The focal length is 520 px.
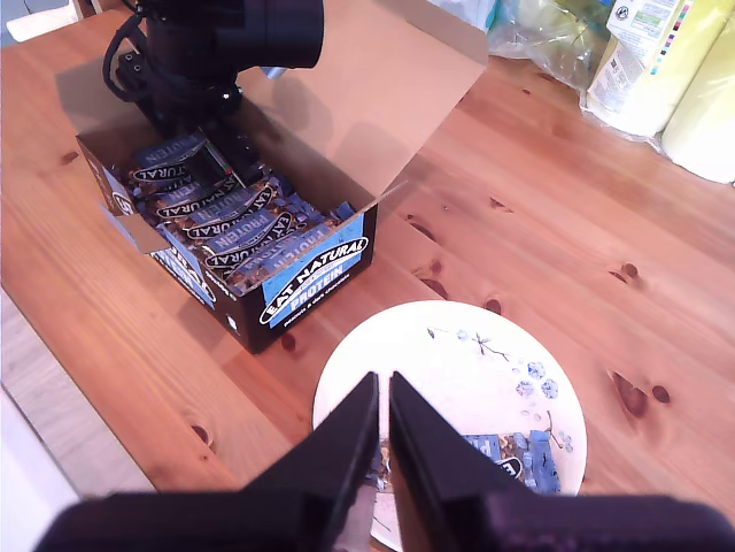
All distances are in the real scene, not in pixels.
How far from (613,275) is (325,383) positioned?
0.30 meters

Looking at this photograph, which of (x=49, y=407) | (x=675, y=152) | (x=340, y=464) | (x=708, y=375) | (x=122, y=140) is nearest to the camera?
(x=340, y=464)

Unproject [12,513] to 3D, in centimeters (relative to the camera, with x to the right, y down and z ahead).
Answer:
(-23.2, 14.9, 32.9)

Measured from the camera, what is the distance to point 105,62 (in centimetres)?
39.2

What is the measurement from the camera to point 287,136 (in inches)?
18.63

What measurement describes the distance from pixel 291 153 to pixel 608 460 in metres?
0.37

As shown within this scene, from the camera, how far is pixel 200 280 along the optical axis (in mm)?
403

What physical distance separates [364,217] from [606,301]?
24.3 cm

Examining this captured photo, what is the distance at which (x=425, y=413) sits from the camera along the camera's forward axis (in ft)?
0.34

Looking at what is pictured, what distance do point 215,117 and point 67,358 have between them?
0.23 m

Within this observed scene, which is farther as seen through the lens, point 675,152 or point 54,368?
point 675,152

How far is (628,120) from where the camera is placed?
62.0 centimetres

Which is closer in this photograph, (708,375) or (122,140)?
(708,375)

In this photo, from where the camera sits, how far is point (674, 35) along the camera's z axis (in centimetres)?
51.7

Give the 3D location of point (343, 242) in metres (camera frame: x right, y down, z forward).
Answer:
(-0.025, -0.030, 0.420)

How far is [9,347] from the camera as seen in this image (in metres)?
0.42

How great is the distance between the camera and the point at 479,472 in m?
0.08

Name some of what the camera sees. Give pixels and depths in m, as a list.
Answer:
- plate (459, 358): 0.428 m
